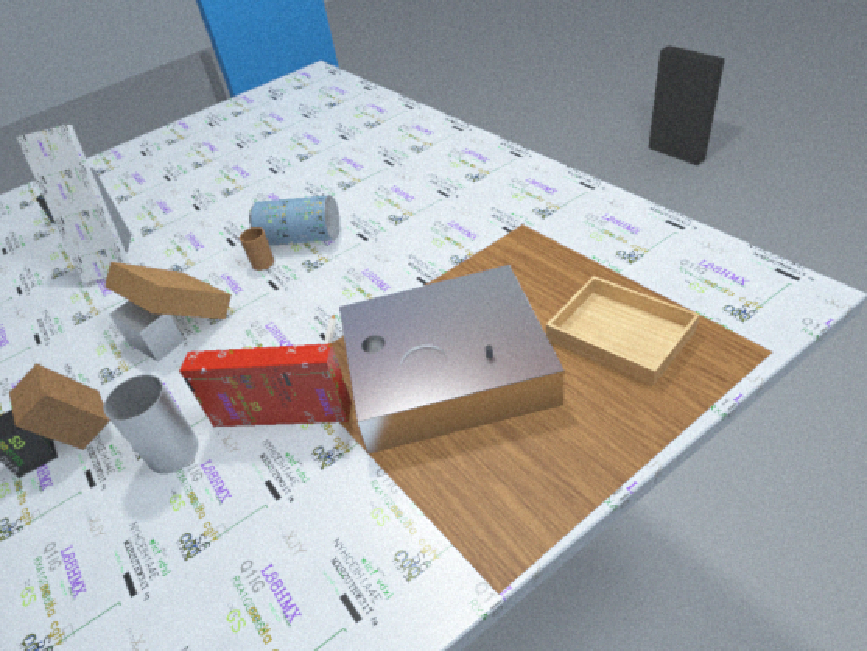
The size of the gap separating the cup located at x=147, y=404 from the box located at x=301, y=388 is 0.8 inches.
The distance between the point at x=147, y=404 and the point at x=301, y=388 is 6.9 inches.
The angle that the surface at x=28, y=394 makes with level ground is 25°.
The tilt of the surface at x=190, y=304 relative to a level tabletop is 90°.
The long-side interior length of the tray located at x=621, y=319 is 4.8 inches.
